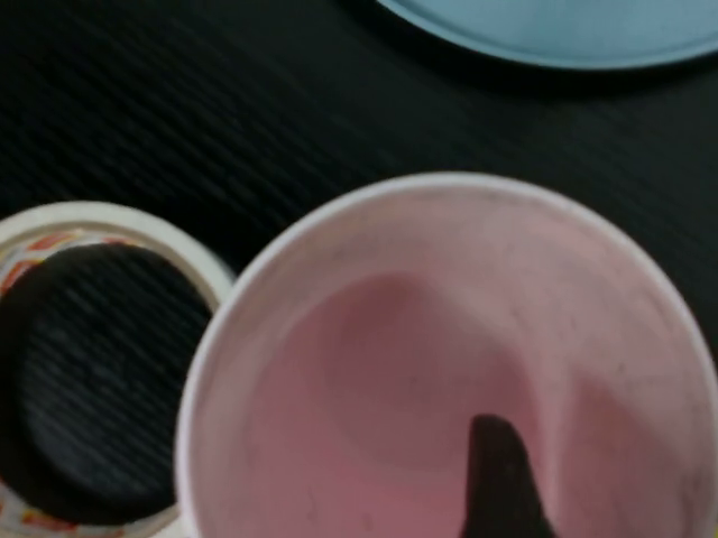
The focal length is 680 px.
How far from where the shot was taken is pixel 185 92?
7.44 inches

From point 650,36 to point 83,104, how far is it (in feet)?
0.511

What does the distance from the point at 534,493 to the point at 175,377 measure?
0.116 meters

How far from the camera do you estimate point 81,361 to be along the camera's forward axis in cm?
18.1

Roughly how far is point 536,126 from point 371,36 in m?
0.052

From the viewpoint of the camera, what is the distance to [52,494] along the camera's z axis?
0.584 feet

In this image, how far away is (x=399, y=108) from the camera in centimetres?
18.8

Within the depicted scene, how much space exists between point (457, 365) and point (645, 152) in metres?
0.079

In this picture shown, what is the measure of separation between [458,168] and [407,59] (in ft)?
0.111

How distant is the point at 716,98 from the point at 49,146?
0.183 metres

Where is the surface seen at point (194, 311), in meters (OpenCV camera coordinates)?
(-0.042, 0.009, 0.182)

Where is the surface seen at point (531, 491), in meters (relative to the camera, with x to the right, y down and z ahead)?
(0.024, 0.028, 0.089)

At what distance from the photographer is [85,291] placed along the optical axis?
0.600 ft

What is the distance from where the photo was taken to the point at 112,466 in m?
0.177

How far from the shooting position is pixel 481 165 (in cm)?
18.6

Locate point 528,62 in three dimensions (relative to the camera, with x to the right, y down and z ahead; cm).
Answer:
(4.8, -5.8, 18.4)

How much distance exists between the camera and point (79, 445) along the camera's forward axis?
7.00 inches

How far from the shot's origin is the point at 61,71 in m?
0.190
